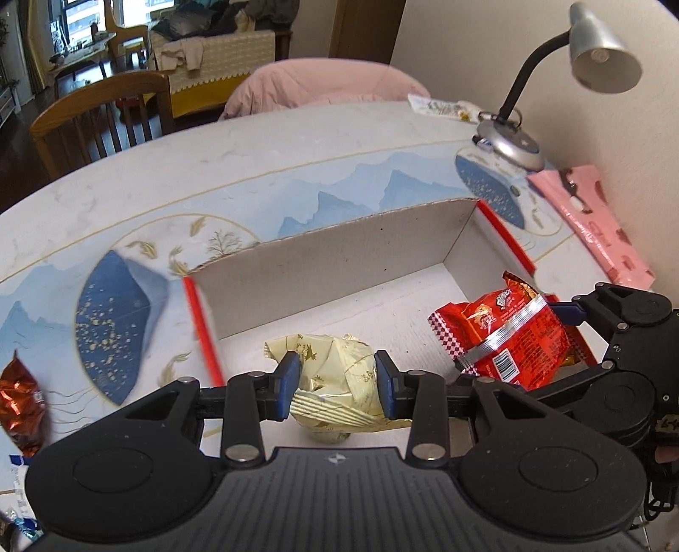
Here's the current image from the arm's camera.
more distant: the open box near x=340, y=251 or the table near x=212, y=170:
The table.
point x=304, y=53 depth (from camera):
169.3 cm.
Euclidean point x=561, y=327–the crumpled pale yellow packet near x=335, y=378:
17.5 cm.
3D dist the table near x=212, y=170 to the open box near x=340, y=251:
27.2 cm.
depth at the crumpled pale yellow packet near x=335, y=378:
14.3 cm.
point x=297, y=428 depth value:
24.4 cm.
